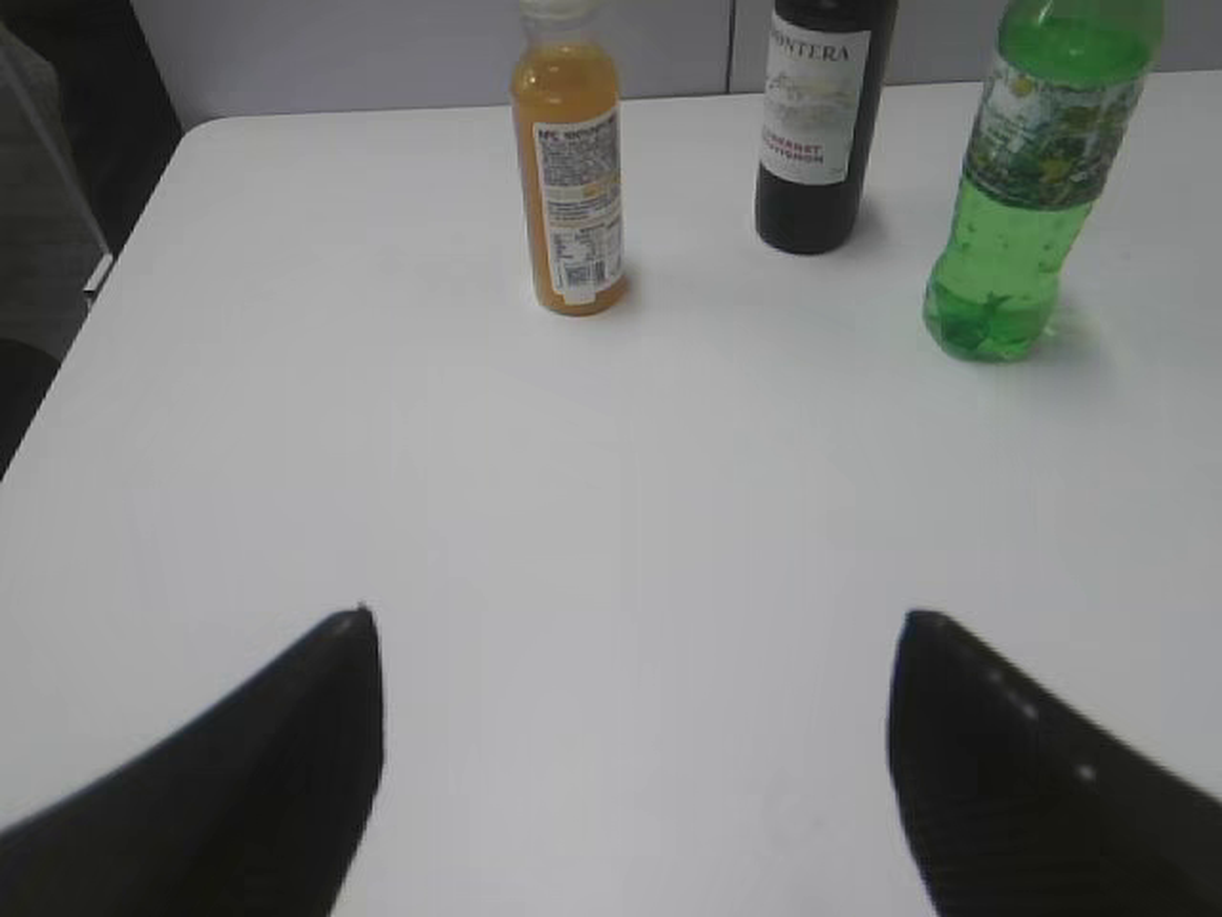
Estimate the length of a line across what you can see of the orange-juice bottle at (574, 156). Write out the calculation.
Actual size ≈ 4.9 cm
Edges: (520, 158), (617, 155)
Size in pixels = √((617 − 520)² + (158 − 155)²) = 97 px
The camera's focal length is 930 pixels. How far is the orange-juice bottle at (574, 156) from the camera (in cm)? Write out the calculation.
Distance = focal length × actual size ÷ size in pixels = 930 × 4.9 ÷ 97 = 47.0 cm
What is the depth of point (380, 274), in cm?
56.2
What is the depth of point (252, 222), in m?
0.596
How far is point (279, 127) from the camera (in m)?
0.676
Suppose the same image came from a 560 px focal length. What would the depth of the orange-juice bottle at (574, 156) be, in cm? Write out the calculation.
Distance = focal length × actual size ÷ size in pixels = 560 × 4.9 ÷ 97 = 28.3 cm
